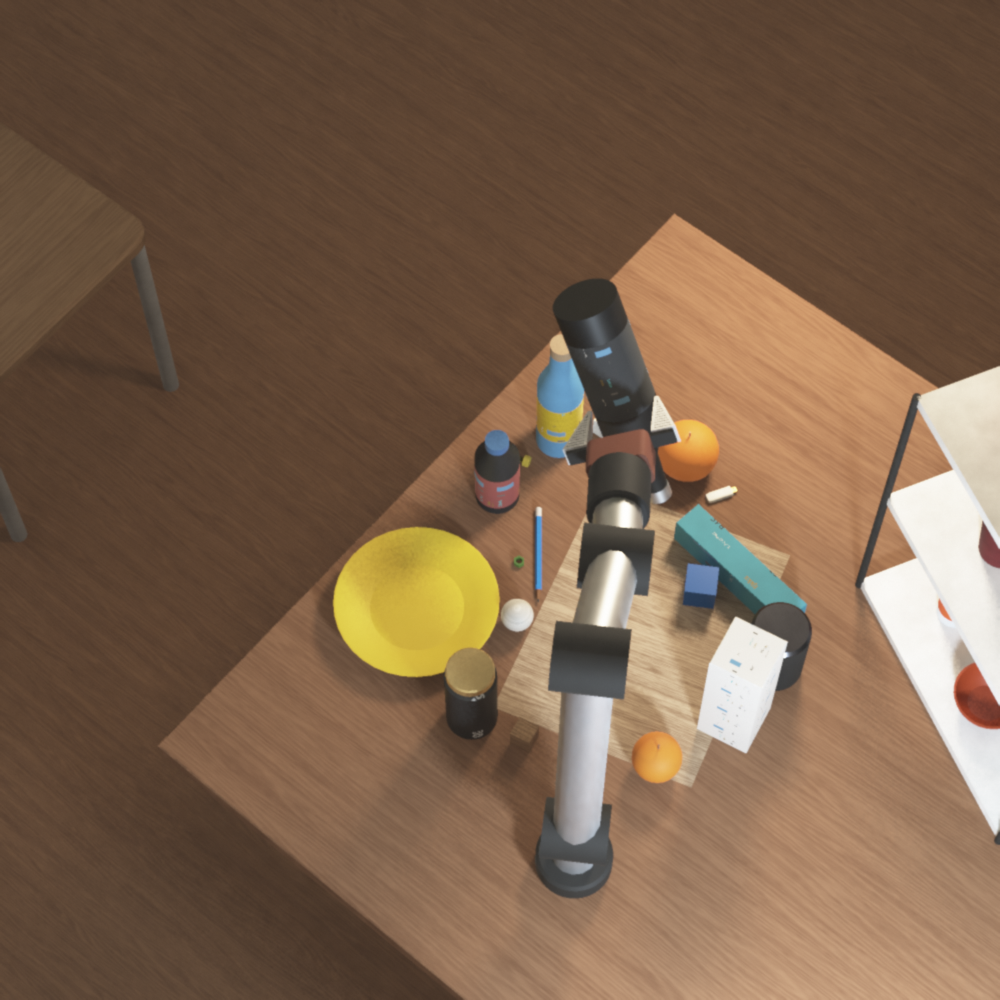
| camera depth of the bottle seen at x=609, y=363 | 2.53 m |
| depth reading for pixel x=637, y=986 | 2.62 m |
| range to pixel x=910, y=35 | 4.32 m |
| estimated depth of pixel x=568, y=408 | 2.85 m |
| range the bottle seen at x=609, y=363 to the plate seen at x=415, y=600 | 0.49 m |
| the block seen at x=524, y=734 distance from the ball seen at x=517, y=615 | 0.16 m |
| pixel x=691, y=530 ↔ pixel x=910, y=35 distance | 1.82 m |
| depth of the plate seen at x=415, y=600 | 2.86 m |
